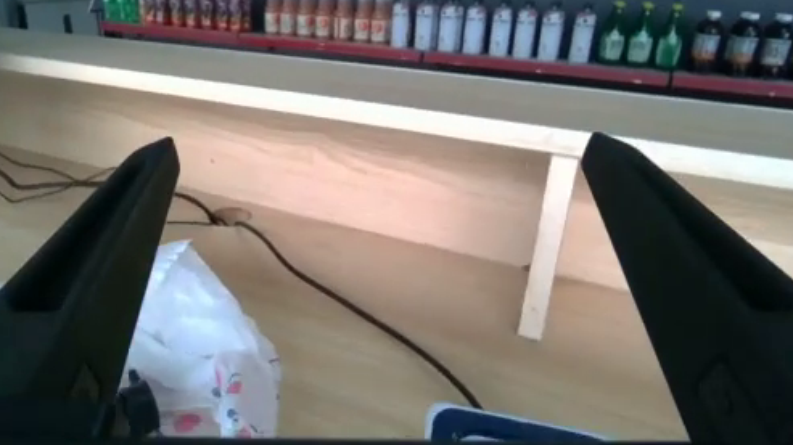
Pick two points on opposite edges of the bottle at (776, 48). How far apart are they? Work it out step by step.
Real span ≈ 17.3 cm
Edge pixels: (772, 77), (781, 13)
Apparent span = √((781 - 772)² + (77 - 13)²) = 65 px
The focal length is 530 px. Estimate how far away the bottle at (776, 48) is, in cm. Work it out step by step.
Distance from the camera = focal length × real span / apparent span = 530 × 17.3 / 65 = 141.1 cm
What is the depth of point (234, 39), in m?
2.013
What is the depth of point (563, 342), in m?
0.384
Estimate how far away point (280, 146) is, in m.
0.531
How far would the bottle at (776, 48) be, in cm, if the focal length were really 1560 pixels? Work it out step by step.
Distance from the camera = focal length × real span / apparent span = 1560 × 17.3 / 65 = 415.2 cm
